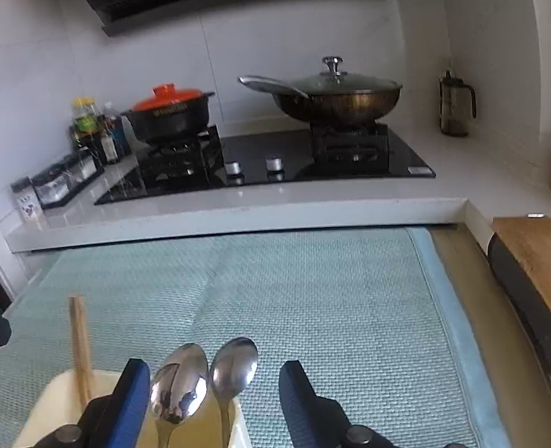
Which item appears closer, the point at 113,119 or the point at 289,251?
the point at 289,251

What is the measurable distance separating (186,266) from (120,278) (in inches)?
4.84

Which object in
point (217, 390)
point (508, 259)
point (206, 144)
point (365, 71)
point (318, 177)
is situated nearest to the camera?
point (217, 390)

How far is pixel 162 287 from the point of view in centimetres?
52.4

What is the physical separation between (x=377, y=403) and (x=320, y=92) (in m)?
0.57

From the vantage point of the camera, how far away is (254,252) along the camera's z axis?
0.58 metres

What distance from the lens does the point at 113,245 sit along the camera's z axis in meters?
0.66

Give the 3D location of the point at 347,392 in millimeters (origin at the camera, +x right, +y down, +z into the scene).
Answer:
(82, 172, 331)

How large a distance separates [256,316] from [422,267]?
266 millimetres

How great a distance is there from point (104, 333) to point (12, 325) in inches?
8.47

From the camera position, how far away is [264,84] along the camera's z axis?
0.56 m

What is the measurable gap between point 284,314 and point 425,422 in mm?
231

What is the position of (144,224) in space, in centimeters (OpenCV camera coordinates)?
(-25.1, -0.3, 63.9)

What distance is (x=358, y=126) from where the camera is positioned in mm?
765

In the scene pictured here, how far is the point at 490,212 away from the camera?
1.674 feet

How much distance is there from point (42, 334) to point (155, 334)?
0.21 meters

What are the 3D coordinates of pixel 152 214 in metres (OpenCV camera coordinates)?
(-0.232, -0.022, 0.637)

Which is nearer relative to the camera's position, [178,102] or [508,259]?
[508,259]

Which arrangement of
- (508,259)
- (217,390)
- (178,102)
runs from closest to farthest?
(217,390), (508,259), (178,102)

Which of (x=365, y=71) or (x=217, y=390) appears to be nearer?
(x=217, y=390)

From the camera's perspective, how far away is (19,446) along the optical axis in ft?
0.53

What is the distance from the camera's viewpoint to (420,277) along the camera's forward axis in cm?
48.2

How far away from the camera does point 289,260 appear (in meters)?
0.55
